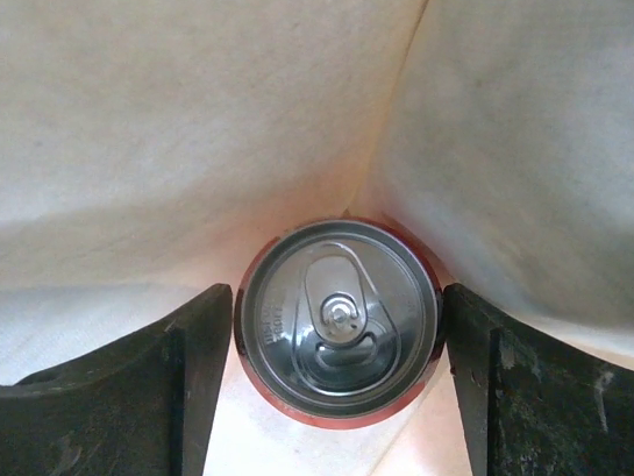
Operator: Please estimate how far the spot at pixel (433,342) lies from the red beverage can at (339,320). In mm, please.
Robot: about 30 mm
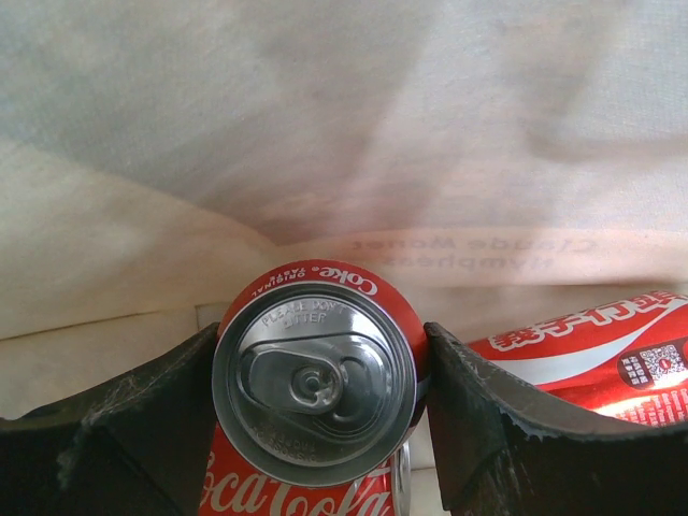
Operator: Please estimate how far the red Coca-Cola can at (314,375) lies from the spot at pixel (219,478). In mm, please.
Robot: about 107 mm
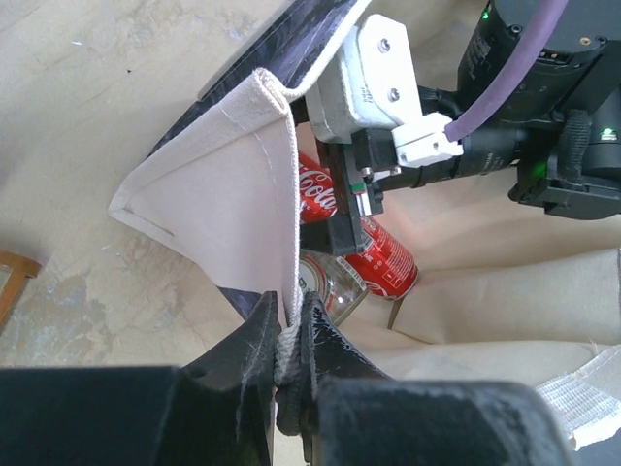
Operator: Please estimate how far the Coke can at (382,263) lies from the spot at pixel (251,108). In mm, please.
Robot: about 314 mm
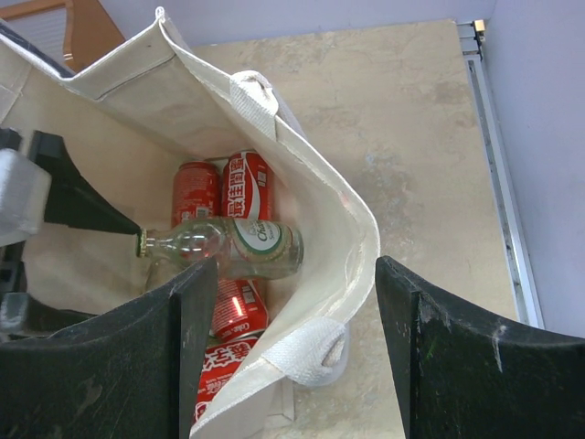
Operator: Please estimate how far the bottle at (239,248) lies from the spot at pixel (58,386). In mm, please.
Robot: about 307 mm
